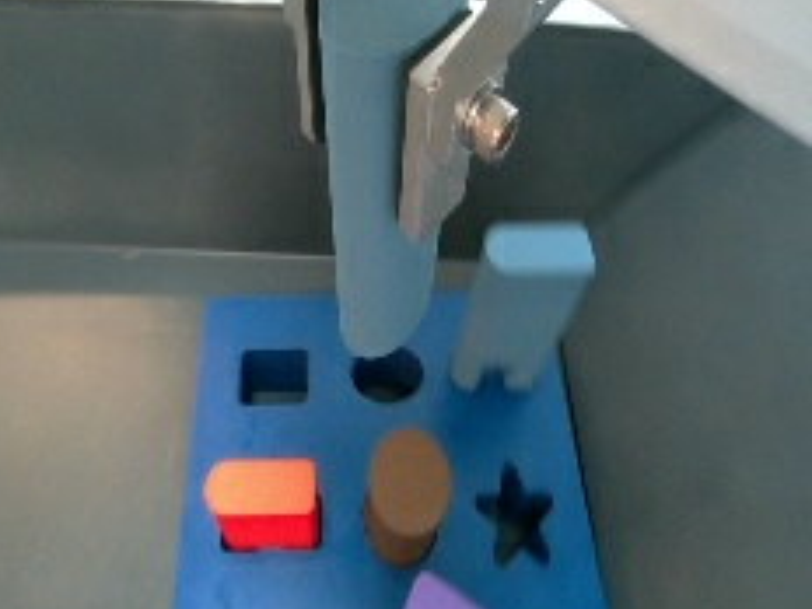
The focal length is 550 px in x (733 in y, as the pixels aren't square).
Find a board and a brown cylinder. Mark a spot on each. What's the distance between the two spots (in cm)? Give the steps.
Board: pixel (337, 432), depth ≈ 32.8 cm
Brown cylinder: pixel (404, 491), depth ≈ 26.4 cm
Difference across the image ≈ 3.5 cm
Depth difference = 32.8 - 26.4 = 6.4 cm
Straight-line distance = √(difference across the image² + depth difference²) = √(3.5² + 6.4²) = 7.3 cm
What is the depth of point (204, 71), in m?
0.363
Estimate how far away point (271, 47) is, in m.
0.356
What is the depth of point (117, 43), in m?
0.350
